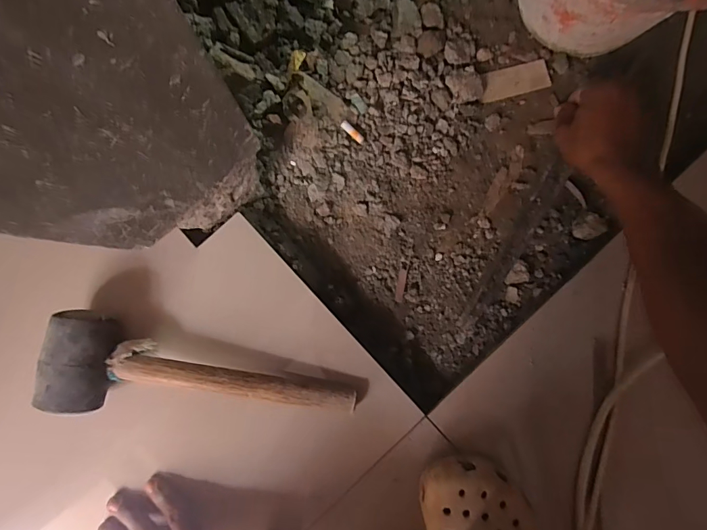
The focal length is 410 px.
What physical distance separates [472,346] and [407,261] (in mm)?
124

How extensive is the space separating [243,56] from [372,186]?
0.714ft

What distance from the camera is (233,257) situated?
44.8 cm

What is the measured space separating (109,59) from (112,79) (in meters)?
0.010

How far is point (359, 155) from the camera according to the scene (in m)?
0.487

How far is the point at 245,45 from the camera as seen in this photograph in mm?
491

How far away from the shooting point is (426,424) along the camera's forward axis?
1.461ft

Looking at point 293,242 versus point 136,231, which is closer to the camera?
point 136,231

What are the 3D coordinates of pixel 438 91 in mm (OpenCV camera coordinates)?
(101, -207, 494)

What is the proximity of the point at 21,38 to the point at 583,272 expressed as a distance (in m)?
0.490

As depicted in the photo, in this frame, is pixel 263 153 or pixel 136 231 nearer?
pixel 136 231

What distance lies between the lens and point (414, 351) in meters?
0.486

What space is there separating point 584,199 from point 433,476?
0.351 metres

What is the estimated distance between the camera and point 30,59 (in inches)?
5.41

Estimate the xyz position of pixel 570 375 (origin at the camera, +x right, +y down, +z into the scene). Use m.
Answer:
(0.237, 0.121, 0.453)

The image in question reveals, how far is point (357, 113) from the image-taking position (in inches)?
19.02

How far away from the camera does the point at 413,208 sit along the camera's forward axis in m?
0.492

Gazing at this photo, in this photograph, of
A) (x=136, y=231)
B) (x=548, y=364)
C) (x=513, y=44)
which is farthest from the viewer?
(x=513, y=44)

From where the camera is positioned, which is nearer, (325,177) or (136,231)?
(136,231)

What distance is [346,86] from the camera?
1.619 feet

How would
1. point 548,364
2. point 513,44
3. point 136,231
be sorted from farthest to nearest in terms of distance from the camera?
point 513,44
point 548,364
point 136,231

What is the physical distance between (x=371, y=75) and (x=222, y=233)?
257 millimetres

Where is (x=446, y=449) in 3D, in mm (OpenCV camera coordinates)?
(99, 196, 440)
